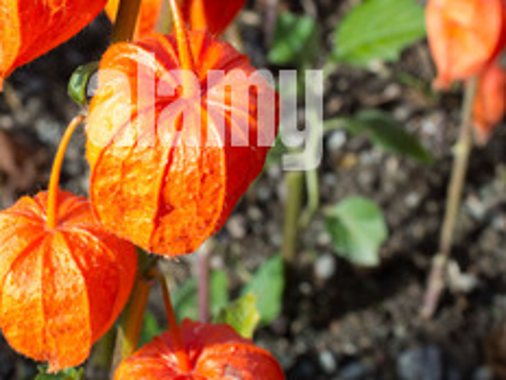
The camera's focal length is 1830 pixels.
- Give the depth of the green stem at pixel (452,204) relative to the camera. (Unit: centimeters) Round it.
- Approximately 72 centimeters
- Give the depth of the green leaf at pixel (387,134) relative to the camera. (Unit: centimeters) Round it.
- Approximately 70 centimeters
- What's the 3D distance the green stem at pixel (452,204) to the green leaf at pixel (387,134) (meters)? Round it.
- Approximately 0.04 meters
